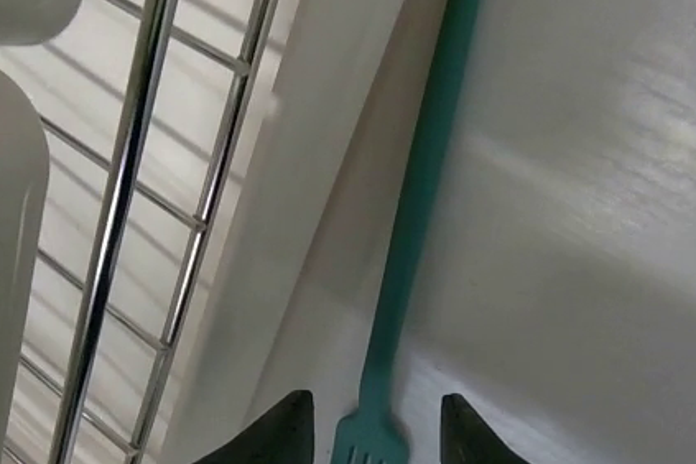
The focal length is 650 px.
how far is the fork away from the gripper tips
Use centimeters. Reply in plain English.
=> 3.7 centimeters away.
